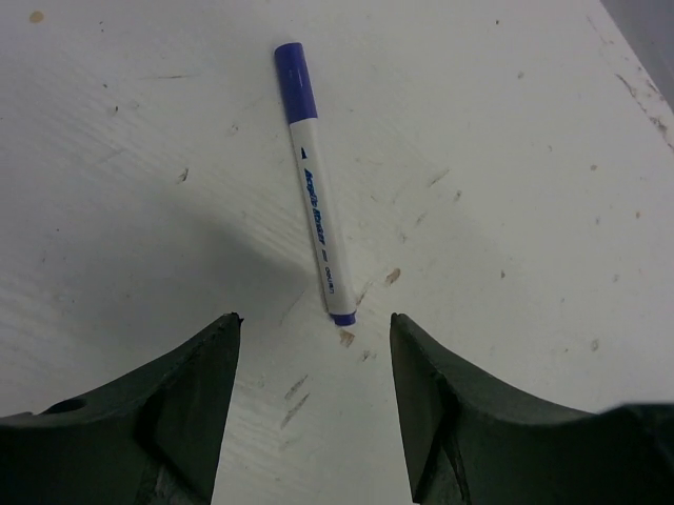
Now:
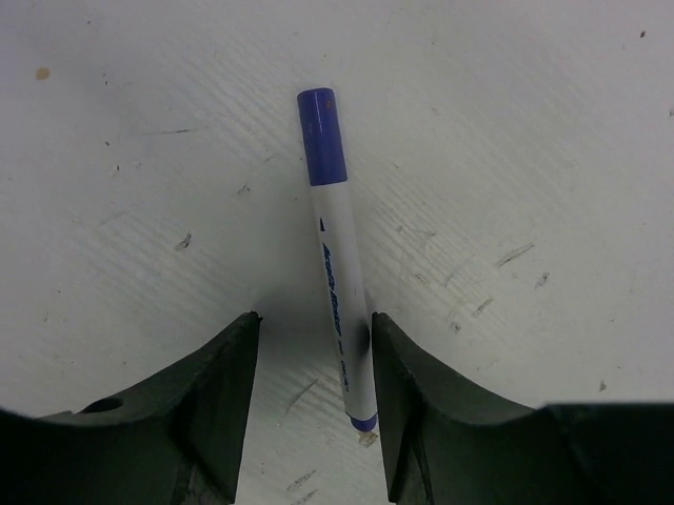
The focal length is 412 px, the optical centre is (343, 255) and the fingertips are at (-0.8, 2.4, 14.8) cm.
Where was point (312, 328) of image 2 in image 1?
[297, 248]
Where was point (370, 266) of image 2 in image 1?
[339, 189]
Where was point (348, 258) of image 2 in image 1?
[325, 180]
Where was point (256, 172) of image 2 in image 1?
[242, 113]
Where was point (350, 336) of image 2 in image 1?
[332, 244]
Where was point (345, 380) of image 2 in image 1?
[330, 283]
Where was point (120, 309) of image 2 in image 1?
[122, 242]
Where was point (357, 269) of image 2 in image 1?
[332, 190]
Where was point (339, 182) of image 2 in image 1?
[313, 118]
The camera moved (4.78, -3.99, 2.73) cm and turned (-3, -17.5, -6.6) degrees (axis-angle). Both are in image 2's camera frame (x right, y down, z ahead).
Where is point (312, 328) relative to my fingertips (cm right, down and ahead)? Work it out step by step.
Same point in image 1: (297, 248)
Lens distortion: small
Without the rotation = (297, 248) rotated by (3, 17.5, 6.6) degrees = (426, 228)
Disparity in x = 426 - 312 = 114 px
Pixels from centre = 426 - 343 = 83 px
Depth = (focal length × move right - pixels from centre × move ahead) / disparity = (412 × 4.78 - 83 × 2.73) / 114 = (1969.36 - 226.59) / 114 = 1742.77 / 114 = 15.3 cm
Right of the camera = (x - centre x) × depth / focal length = (312 - 343) × 15.3 / 412 = -1.2 cm
Down from the camera = (y - centre y) × depth / focal length = (328 - 255) × 15.3 / 412 = 2.7 cm
Offset = (right, down, depth) - fingertips = (-1.2, 2.7, 15.3) - (-0.8, 2.4, 14.8) = (-0.4, 0.3, 0.5) cm
Between the fingers? yes
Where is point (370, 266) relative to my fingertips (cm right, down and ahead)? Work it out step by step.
Same point in image 1: (339, 189)
Lens distortion: small
Without the rotation = (339, 189) rotated by (3, 17.5, 6.6) degrees = (478, 170)
Disparity in x = 478 - 370 = 108 px
Pixels from centre = 478 - 343 = 135 px
Depth = (focal length × move right - pixels from centre × move ahead) / disparity = (412 × 4.78 - 135 × 2.73) / 108 = (1969.36 - 368.55) / 108 = 1600.81 / 108 = 14.8 cm
Right of the camera = (x - centre x) × depth / focal length = (370 - 343) × 14.8 / 412 = 1.0 cm
Down from the camera = (y - centre y) × depth / focal length = (266 - 255) × 14.8 / 412 = 0.4 cm
Offset = (right, down, depth) - fingertips = (1.0, 0.4, 14.8) - (-0.8, 2.4, 14.8) = (1.8, -2.0, 0.0) cm
Between the fingers? maybe
